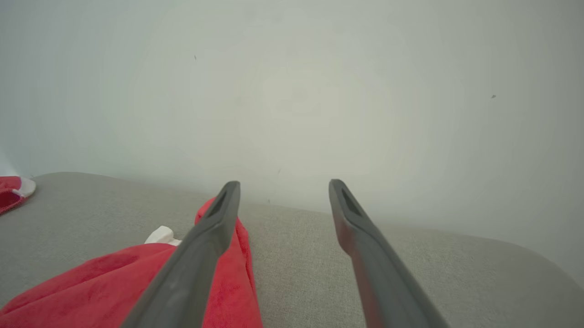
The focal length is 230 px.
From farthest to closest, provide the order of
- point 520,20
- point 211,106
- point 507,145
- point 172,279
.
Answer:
point 211,106, point 507,145, point 520,20, point 172,279

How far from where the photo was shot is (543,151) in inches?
15.90

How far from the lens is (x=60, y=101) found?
24.29 inches

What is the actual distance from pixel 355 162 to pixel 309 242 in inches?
9.47

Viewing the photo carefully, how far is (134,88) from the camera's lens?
548 mm

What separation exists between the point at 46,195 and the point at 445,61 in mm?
850

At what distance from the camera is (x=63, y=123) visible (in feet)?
2.131

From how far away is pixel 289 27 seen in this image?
41.8 cm

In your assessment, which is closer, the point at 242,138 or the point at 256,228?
the point at 256,228

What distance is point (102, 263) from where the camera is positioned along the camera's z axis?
0.742 ft

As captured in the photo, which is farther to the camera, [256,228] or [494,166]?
[494,166]

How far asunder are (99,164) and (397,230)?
86.2cm

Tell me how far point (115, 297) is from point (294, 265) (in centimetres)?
19.3

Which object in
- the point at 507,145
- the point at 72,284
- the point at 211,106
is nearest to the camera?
the point at 72,284

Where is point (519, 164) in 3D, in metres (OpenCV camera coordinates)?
(0.440, -0.034, 0.424)

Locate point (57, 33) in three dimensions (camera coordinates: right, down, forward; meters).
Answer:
(-0.612, -0.383, 0.529)

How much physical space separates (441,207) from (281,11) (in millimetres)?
522

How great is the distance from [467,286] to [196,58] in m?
0.622

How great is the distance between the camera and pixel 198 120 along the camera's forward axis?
546 mm

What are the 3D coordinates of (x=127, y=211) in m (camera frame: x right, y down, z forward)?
(-0.312, 0.056, 0.408)

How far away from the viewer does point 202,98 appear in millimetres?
518

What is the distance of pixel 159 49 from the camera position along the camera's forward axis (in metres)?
0.492

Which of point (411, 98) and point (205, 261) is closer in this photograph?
point (205, 261)
